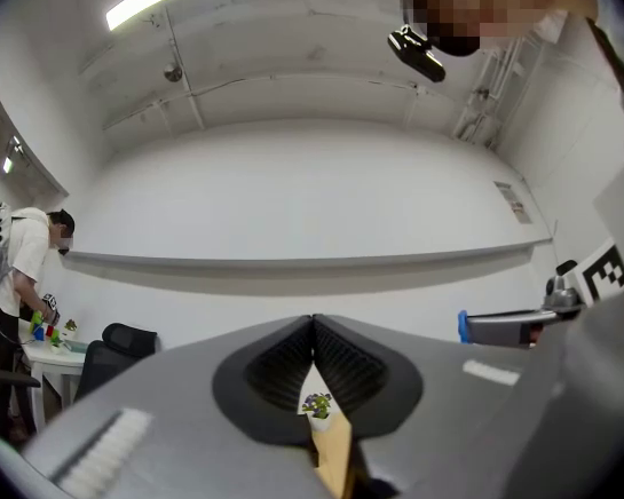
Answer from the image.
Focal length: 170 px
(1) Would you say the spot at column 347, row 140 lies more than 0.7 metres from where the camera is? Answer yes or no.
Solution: Yes.
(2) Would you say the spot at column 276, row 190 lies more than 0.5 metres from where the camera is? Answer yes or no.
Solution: Yes.
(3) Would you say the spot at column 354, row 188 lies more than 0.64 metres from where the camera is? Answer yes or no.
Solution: Yes.
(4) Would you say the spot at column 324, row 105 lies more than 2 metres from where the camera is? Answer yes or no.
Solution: No.
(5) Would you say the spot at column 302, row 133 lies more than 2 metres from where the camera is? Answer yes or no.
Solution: No.
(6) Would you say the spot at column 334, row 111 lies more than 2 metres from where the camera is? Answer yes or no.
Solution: No.
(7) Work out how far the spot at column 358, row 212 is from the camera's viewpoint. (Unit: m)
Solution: 0.96
